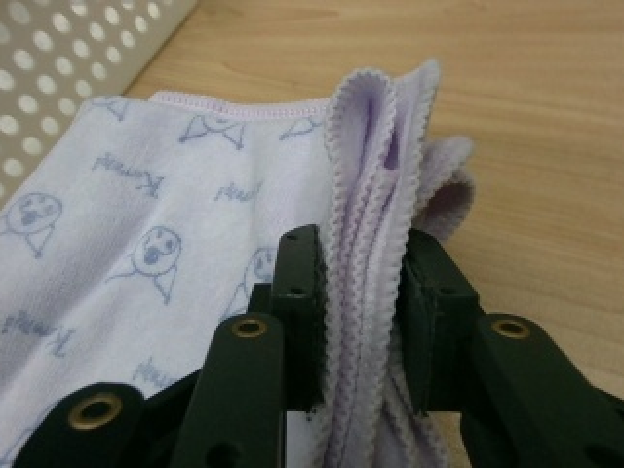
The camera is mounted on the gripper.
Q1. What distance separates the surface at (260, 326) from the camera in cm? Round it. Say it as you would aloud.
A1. seven centimetres

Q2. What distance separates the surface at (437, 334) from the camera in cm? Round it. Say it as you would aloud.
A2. seven centimetres

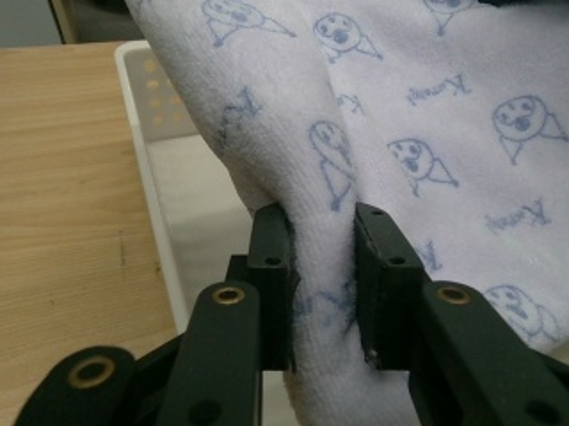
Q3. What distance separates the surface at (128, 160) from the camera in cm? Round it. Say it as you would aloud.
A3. thirty-one centimetres

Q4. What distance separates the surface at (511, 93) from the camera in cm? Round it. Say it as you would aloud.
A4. seventeen centimetres

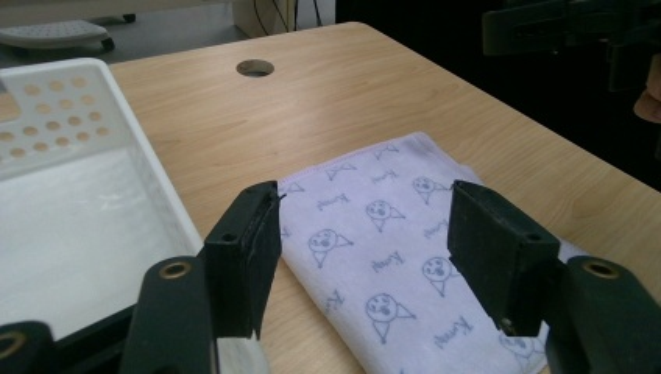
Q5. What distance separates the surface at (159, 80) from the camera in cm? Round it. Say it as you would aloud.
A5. forty centimetres

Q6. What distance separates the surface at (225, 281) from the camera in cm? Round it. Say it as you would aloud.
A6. seven centimetres

